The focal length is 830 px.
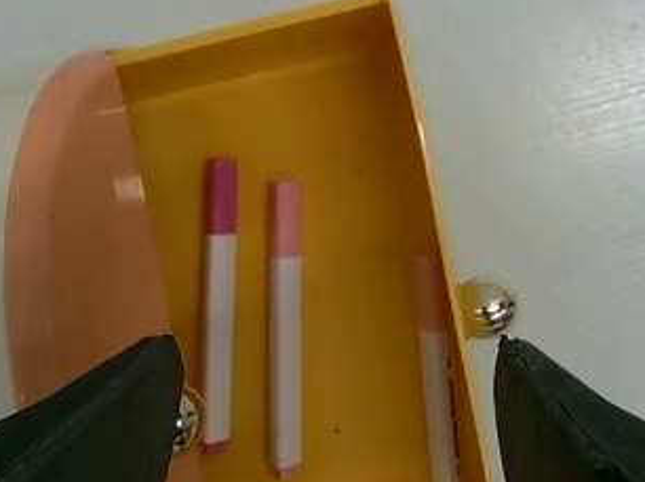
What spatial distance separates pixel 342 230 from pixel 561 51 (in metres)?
0.16

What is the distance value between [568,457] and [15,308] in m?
0.14

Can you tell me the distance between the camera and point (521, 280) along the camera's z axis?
419 millimetres

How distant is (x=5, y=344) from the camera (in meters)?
0.19

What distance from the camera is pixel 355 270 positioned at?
1.078ft

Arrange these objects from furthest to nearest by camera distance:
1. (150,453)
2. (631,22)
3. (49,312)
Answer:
(631,22) > (49,312) > (150,453)

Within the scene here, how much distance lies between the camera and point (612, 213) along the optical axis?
40.8 centimetres

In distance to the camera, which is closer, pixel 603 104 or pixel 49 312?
pixel 49 312

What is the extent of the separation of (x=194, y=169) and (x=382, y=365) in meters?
0.11

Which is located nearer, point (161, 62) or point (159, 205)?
point (161, 62)

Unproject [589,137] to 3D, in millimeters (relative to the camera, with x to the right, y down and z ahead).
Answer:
(133, -52, 406)

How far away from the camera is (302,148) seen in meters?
0.33

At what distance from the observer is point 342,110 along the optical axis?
1.057ft

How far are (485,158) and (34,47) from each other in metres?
0.24

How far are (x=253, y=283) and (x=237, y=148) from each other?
5.4cm

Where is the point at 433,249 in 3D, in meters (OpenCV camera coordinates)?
(0.043, 0.003, 0.320)

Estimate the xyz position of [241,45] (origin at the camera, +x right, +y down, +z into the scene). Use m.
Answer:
(-0.026, -0.064, 0.271)

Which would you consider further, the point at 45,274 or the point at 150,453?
the point at 45,274

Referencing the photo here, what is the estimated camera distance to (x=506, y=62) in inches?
16.07

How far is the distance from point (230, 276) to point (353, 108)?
0.270 ft

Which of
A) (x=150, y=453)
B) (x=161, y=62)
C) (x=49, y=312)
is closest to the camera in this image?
(x=150, y=453)

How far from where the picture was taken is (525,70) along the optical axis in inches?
16.04

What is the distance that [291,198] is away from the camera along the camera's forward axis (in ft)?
1.06
